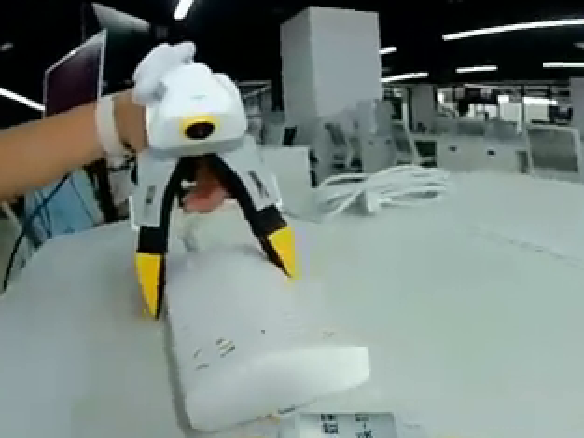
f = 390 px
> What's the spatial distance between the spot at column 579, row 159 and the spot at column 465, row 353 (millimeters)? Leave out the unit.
2424
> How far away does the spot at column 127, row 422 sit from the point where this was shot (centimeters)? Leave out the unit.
17.4
